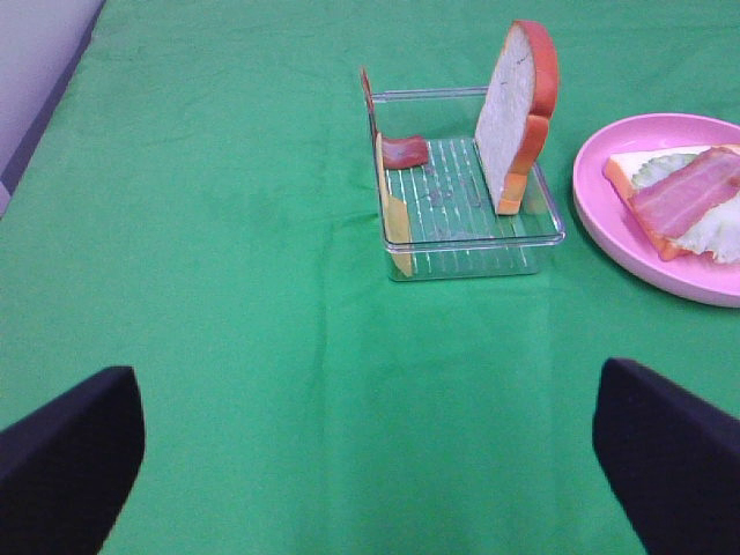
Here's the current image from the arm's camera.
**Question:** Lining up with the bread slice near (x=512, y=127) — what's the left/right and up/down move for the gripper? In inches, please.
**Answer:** 4.6 inches right, 0.2 inches up

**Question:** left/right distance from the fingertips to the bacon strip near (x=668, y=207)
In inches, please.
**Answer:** 9.6 inches right

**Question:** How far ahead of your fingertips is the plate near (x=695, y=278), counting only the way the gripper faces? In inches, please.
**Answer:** 11.7 inches

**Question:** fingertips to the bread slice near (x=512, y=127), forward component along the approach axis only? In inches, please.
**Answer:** 13.6 inches

